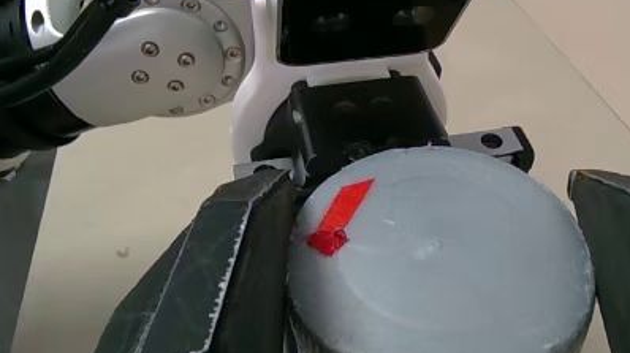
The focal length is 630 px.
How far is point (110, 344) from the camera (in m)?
0.062
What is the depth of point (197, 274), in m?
0.067
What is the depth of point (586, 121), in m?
0.477
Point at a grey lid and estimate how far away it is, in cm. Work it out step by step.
Pixel: (447, 318)
Edges: (290, 288), (592, 288)
Apparent size = 592 − 290 = 302 px
Physical size ≈ 4.3 cm
Distance = focal length × physical size / apparent size = 630 × 4.3 / 302 = 9.0 cm
